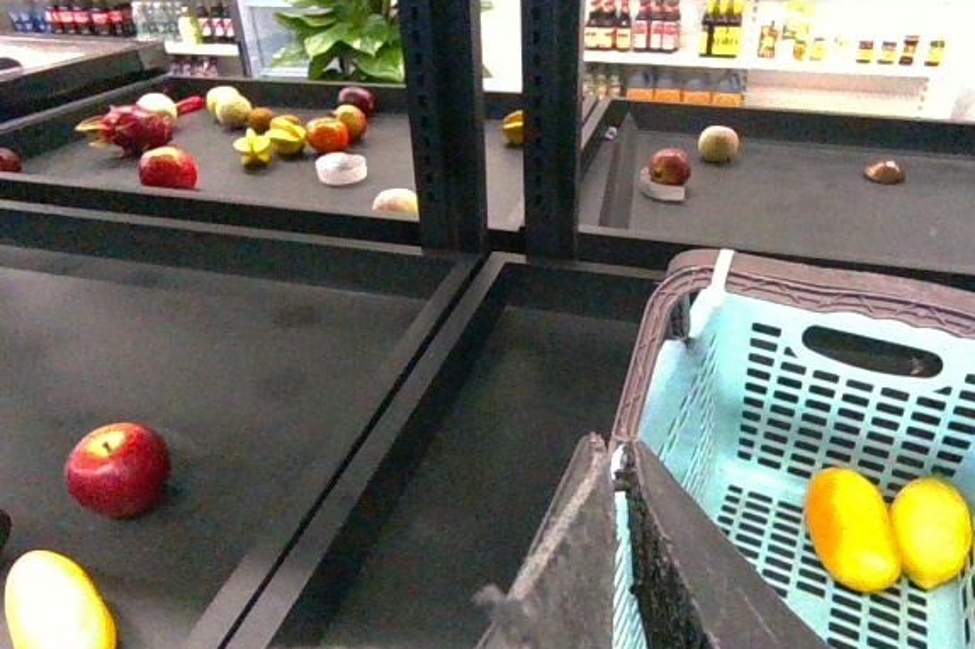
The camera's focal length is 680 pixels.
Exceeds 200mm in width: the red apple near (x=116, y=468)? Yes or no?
no
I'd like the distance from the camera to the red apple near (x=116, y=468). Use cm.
approximately 59.3cm
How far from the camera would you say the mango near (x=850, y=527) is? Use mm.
approximately 537mm
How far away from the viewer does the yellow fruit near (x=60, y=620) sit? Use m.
approximately 0.487m
